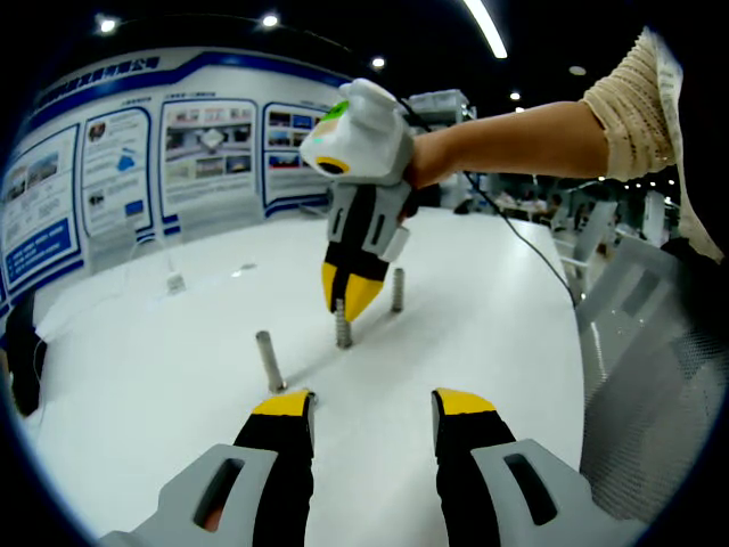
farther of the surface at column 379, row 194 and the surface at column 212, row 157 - The surface at column 212, row 157
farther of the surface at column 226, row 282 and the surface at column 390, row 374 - The surface at column 226, row 282
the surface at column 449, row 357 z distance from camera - 0.23 metres
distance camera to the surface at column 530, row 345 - 0.23 metres
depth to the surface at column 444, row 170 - 0.21 metres
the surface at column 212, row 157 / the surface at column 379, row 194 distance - 2.15 metres
